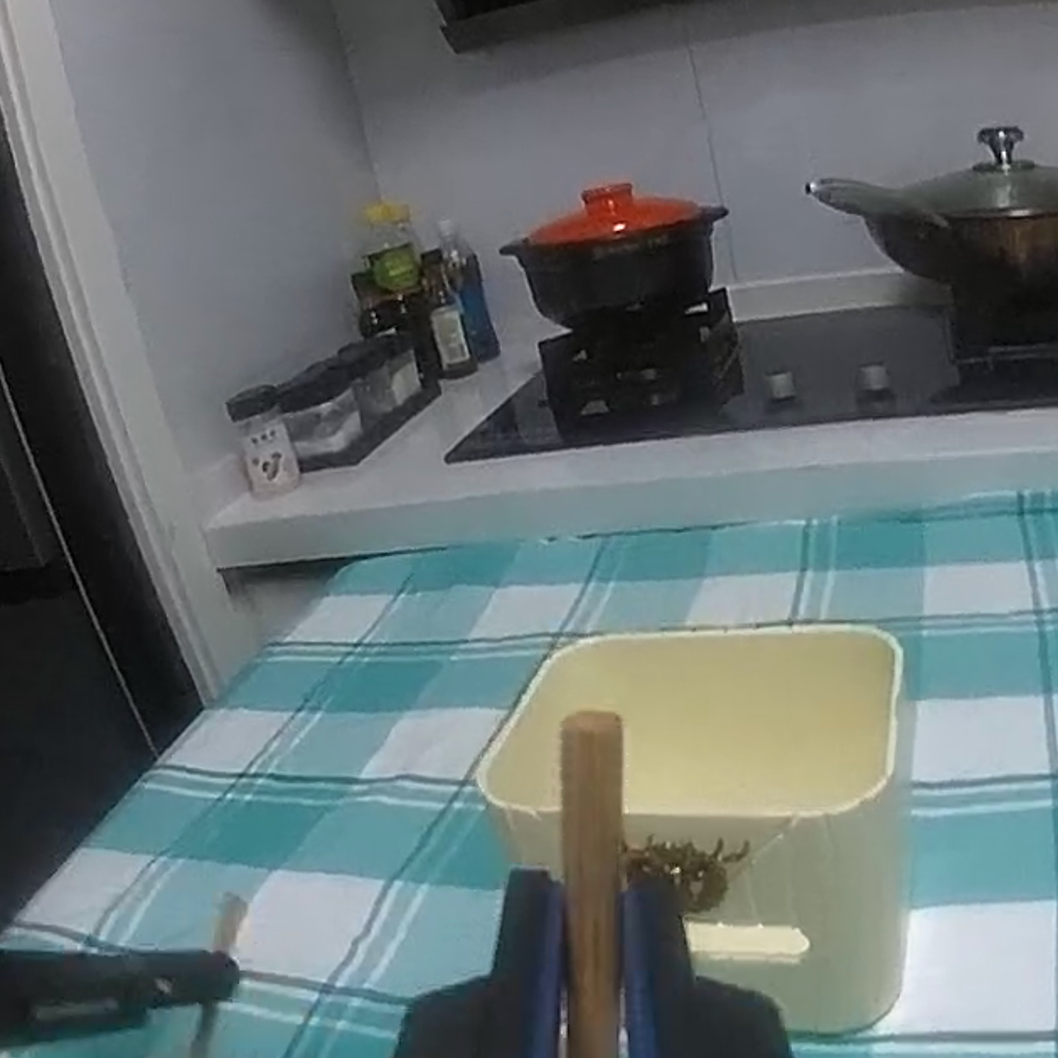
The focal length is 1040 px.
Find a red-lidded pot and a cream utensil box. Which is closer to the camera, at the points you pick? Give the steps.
Red-lidded pot: at (625, 248), depth ≈ 99.9 cm
Cream utensil box: at (767, 780), depth ≈ 48.4 cm
Comparison: 48.4 < 99.9
Answer: cream utensil box
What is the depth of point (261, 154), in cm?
111.7
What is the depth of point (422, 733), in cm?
68.5
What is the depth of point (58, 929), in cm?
56.3
